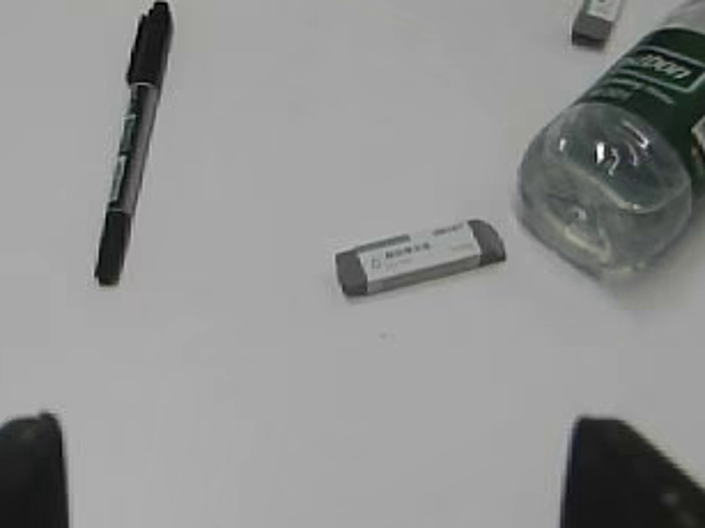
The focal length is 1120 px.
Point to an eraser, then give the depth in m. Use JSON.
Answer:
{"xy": [419, 258], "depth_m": 0.414}

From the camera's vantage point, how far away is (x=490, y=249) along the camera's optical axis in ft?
1.380

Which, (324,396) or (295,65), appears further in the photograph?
(295,65)

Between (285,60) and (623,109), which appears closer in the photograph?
(623,109)

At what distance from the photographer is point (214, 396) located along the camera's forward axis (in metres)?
0.382

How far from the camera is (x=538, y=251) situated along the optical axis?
432 mm

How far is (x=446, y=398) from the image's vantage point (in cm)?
39.2

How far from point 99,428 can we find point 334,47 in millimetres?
202

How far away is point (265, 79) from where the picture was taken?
47.0 cm

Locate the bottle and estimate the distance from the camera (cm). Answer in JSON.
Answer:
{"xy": [667, 109], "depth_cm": 38.5}

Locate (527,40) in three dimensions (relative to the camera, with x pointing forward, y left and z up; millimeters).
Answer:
(500, -77, 99)

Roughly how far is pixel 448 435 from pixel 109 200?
6.09 inches

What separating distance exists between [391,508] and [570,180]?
0.434 feet

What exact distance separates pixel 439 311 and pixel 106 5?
20.5cm

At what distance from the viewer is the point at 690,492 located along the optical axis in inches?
4.03

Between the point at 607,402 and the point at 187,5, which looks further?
the point at 187,5

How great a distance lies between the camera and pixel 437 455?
378mm

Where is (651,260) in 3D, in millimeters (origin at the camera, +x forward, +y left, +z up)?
(434, -113, 2)

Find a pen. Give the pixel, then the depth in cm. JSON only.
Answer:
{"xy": [132, 141], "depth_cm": 43.6}

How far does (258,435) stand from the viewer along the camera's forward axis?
0.376 m
